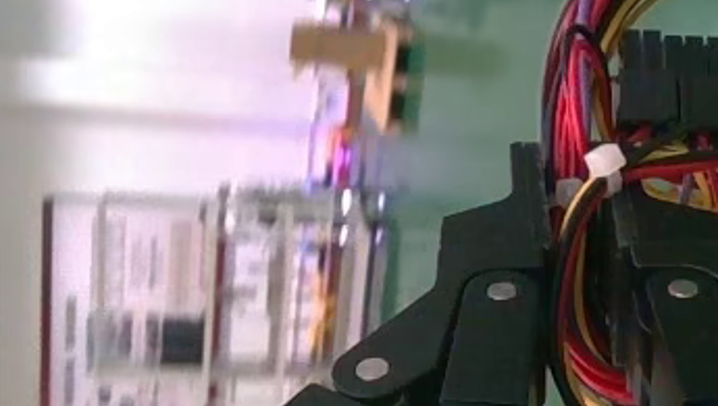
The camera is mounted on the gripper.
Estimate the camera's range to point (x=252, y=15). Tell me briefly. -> 6.20 m.
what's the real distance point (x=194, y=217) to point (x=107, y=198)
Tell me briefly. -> About 0.56 m.
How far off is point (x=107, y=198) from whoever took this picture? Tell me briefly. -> 6.28 m.
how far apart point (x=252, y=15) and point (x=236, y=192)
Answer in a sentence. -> My estimate is 1.19 m.
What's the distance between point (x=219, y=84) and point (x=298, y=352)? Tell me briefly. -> Around 1.89 m.
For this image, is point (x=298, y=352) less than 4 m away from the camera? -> No.
